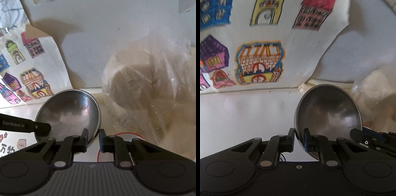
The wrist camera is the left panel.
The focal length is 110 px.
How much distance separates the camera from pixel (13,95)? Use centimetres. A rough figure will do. 29 cm.
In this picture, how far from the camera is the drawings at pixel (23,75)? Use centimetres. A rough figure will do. 23 cm.
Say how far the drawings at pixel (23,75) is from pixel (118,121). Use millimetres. 245 mm.
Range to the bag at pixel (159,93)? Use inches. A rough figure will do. 5 in.
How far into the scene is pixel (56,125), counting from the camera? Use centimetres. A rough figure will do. 17 cm.
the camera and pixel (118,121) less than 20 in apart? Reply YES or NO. YES.
